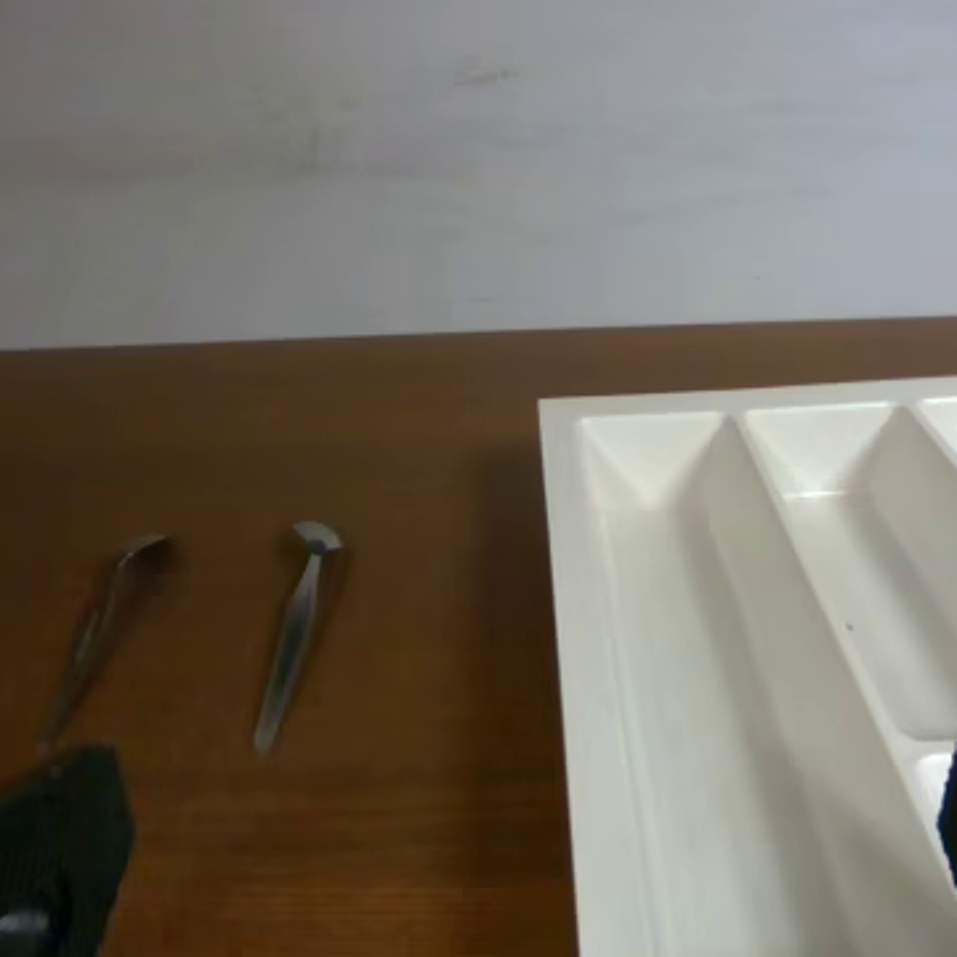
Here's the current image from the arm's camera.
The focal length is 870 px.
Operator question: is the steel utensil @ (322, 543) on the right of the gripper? no
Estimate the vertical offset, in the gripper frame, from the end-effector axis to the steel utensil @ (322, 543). 0.135 m down
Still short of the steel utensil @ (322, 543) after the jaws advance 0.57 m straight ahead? no
